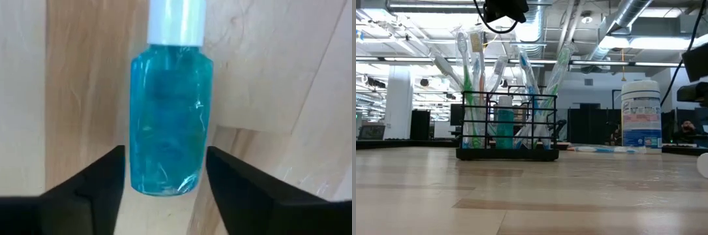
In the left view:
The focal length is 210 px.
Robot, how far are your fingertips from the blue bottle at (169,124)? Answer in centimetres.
2.4 centimetres
